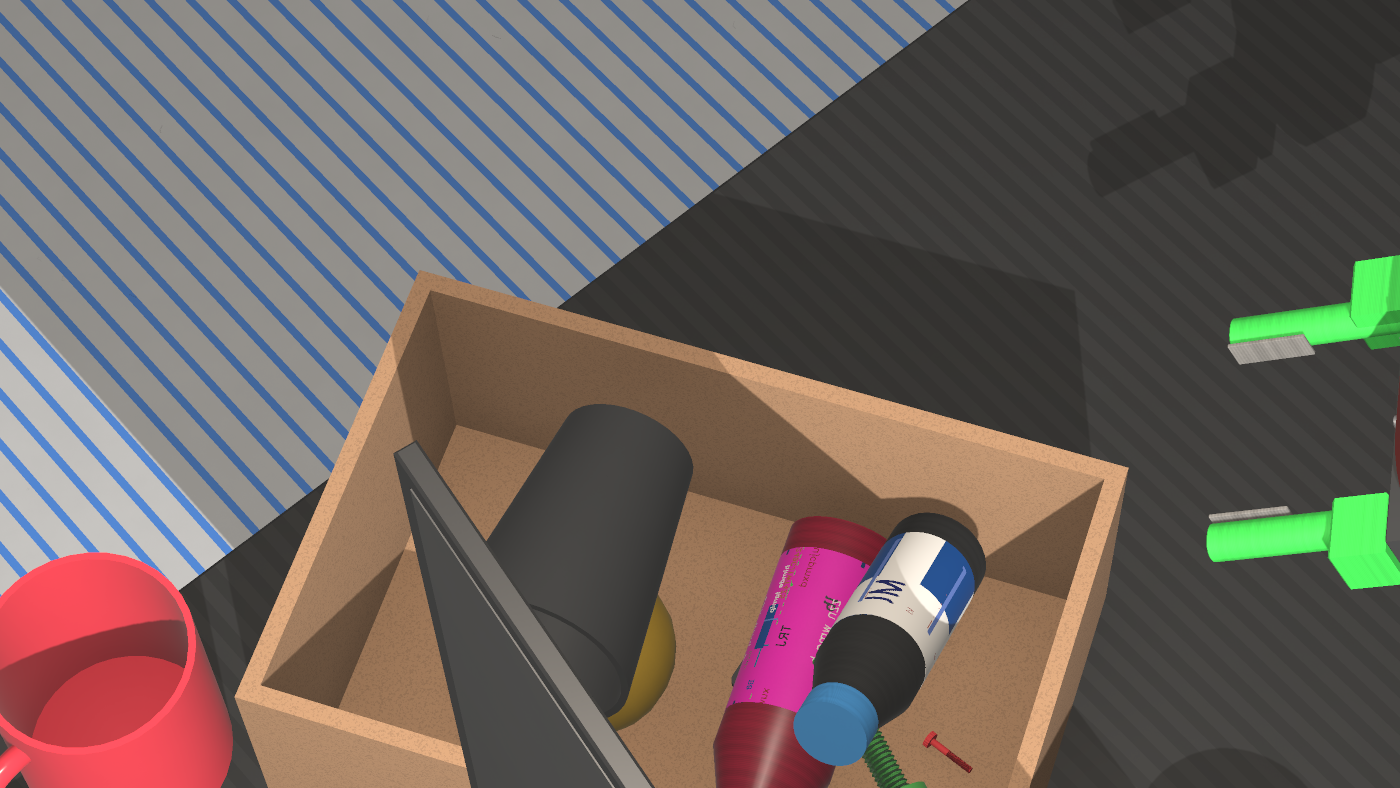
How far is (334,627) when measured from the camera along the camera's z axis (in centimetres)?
139.2

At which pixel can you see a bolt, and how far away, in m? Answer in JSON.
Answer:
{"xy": [945, 751], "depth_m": 1.410}

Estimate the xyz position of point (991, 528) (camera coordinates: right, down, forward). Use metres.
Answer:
(0.121, 0.056, 1.412)

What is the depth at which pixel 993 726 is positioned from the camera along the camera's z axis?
1.420m

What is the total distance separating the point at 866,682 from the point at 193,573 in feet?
3.970

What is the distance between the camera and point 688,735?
1.422 metres

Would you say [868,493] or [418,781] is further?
[868,493]

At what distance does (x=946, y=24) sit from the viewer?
1594mm

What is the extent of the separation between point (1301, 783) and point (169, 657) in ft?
1.562

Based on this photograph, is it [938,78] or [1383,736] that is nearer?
[1383,736]

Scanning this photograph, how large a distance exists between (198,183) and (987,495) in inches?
52.25

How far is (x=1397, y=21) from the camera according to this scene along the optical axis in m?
1.587

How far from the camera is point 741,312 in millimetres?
1522

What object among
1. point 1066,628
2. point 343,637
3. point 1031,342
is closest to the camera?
point 1066,628

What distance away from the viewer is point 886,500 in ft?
4.665

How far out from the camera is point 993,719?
1.422 meters

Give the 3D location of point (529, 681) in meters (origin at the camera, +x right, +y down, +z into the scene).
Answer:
(-0.049, 0.083, 0.989)

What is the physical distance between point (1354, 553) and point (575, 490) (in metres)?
0.316
